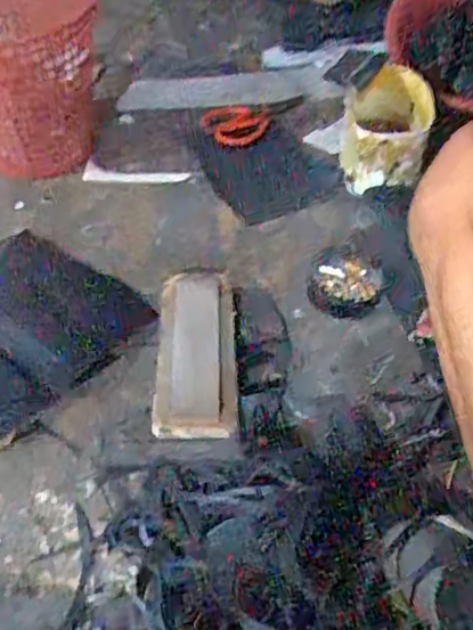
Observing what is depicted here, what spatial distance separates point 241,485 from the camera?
0.640 meters

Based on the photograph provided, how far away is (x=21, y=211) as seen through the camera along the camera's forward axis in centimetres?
101.3

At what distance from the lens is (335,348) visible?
768 millimetres

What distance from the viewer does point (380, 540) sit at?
1.900 ft

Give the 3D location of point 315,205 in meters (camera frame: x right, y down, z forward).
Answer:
(0.122, -0.169, 0.991)

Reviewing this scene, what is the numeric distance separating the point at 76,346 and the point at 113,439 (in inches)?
5.16

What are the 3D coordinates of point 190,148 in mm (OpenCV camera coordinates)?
(-77, -282, 1091)

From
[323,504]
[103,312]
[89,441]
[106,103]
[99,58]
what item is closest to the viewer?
[323,504]

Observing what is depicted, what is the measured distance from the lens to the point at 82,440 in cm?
69.5

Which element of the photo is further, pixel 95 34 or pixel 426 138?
pixel 426 138

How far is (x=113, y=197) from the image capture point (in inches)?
40.73

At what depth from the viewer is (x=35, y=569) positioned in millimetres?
604

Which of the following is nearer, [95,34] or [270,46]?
[95,34]

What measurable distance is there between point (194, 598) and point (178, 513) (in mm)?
91

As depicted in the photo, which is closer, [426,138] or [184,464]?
[184,464]

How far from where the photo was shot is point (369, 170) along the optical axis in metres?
0.897

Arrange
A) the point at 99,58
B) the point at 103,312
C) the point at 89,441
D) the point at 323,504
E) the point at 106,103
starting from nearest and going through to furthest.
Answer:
the point at 323,504, the point at 89,441, the point at 103,312, the point at 99,58, the point at 106,103

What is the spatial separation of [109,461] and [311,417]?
0.223 m

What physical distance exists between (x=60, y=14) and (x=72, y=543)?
1.866 feet

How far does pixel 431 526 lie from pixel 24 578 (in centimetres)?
38.3

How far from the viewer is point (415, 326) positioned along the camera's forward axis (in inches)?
30.69

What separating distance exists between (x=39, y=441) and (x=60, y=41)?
47.6 centimetres

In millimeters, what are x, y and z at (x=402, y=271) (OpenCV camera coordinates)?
(215, -55, 821)
